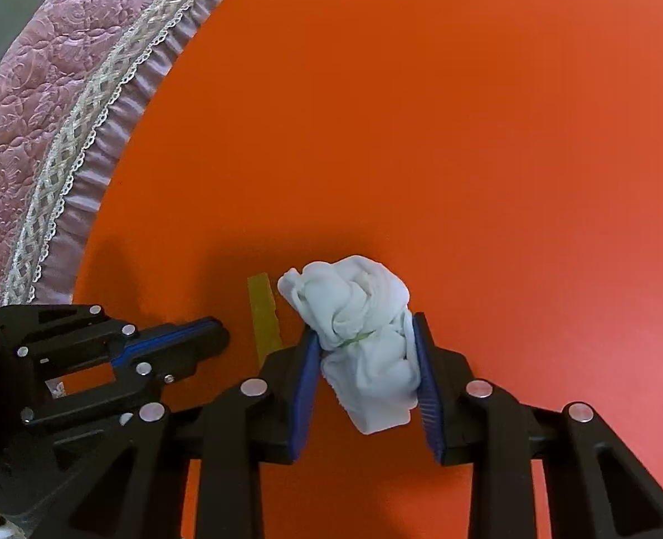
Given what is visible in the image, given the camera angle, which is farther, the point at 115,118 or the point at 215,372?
the point at 115,118

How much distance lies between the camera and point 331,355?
0.363ft

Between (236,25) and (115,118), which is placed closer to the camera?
(236,25)

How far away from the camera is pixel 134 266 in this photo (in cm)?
22.0

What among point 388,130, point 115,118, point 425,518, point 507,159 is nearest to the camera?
point 425,518

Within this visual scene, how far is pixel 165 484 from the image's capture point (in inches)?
2.25

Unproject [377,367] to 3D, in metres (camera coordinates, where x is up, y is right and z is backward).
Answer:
(-0.030, 0.013, -0.101)

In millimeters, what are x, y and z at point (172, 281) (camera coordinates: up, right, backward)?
(-9, -99, -199)

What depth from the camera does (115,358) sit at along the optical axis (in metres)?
0.134

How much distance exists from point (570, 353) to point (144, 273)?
248 millimetres

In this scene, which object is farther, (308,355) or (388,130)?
(388,130)

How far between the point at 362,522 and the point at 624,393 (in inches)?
4.89

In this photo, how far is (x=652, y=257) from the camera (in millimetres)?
99

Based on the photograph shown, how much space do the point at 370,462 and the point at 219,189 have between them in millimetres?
171

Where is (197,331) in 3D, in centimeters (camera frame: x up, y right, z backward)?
(-3.0, -6.5, -15.5)

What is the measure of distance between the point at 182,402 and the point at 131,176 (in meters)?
0.192

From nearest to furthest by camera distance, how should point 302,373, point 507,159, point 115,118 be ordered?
point 302,373 → point 507,159 → point 115,118

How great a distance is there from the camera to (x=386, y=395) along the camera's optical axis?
0.330 ft

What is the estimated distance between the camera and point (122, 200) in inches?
9.86

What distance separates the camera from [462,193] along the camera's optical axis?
141 mm

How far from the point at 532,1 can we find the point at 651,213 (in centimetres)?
16.1

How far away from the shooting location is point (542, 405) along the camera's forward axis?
0.356 feet
